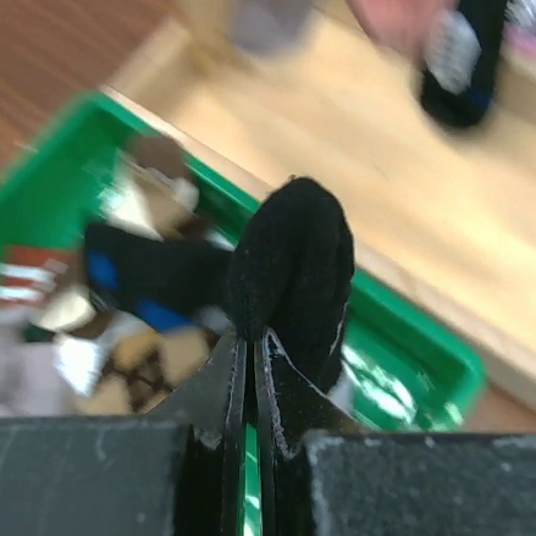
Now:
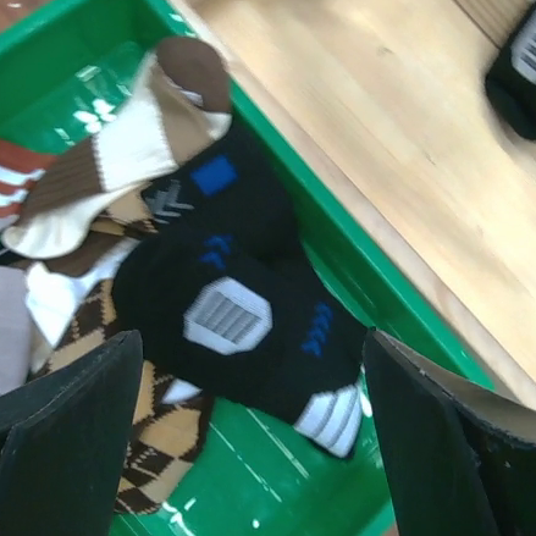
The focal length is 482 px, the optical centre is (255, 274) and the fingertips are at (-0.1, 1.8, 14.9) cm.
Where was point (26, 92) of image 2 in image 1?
[39, 205]
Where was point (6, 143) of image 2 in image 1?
[32, 248]
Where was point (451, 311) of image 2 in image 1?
[421, 295]
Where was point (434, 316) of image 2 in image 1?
[403, 303]
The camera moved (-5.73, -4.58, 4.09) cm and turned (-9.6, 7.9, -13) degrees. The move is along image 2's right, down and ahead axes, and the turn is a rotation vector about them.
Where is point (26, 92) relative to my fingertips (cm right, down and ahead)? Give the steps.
Same point in image 1: (39, 205)
Lens distortion: small
With the camera's turn undone = (39, 205) rotated by (9.6, -7.9, 13) degrees = (-26, 49)
Parallax in x = -26 - 26 = -52 px
Pixels from centre = -26 - 255 = -281 px
Depth = (focal length * move right - pixels from centre * move ahead) / parallax = (482 * (-5.73) - (-281) * 4.09) / (-52) = (-2761.86 - (-1149.29)) / (-52) = -1612.57 / (-52) = 31.0 cm
Right of the camera: about -14.9 cm
Down from the camera: about -11.9 cm
Offset = (right, down, depth) - fingertips = (-14.9, -11.9, 31.0) - (-0.1, 1.8, 14.9) = (-14.8, -13.7, 16.1) cm
If I closed now, would that point be between the fingertips? no
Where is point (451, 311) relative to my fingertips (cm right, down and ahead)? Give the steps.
Same point in image 1: (421, 295)
Lens distortion: small
With the camera's turn undone = (421, 295) rotated by (9.6, -7.9, 13) degrees = (351, 244)
Parallax in x = 351 - 451 = -100 px
Pixels from centre = 351 - 255 = 96 px
Depth = (focal length * move right - pixels from centre * move ahead) / parallax = (482 * (-5.73) - 96 * 4.09) / (-100) = (-2761.86 - 392.64) / (-100) = -3154.5 / (-100) = 31.5 cm
Right of the camera = (x - centre x) * depth / focal length = (451 - 255) * 31.5 / 482 = 12.8 cm
Down from the camera = (y - centre y) * depth / focal length = (311 - 274) * 31.5 / 482 = 2.4 cm
Offset = (right, down, depth) - fingertips = (12.8, 2.4, 31.5) - (-0.1, 1.8, 14.9) = (12.9, 0.6, 16.6) cm
If I closed now, would that point be between the fingertips? no
